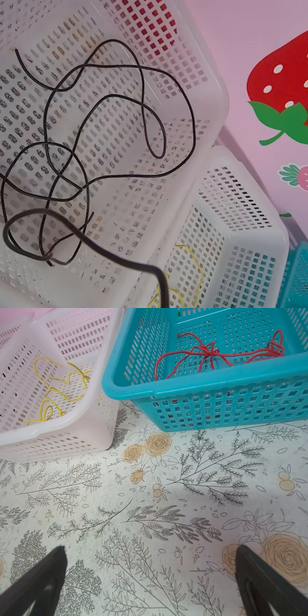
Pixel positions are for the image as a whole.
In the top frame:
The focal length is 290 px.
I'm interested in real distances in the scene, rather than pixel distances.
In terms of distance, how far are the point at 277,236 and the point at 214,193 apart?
141 mm

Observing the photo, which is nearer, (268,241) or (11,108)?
(11,108)

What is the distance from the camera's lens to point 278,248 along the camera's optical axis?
507mm

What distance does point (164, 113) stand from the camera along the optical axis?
0.462m

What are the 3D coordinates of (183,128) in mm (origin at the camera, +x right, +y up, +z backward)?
(43, 34, -425)

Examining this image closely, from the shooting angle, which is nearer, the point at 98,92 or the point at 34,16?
the point at 34,16

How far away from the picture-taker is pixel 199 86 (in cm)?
42.3

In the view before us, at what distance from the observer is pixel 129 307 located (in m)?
0.313

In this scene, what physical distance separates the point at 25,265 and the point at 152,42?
0.299m

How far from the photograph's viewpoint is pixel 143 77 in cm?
43.7

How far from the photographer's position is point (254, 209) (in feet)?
1.597

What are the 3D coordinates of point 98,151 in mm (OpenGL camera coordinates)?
(-73, 3, -397)

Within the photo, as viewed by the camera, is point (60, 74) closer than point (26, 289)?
No

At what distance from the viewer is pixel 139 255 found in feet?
1.013

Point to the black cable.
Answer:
(101,119)

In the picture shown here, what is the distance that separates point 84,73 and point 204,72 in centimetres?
16.2

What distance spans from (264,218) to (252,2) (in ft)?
1.034

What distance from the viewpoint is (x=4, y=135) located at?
32.4cm
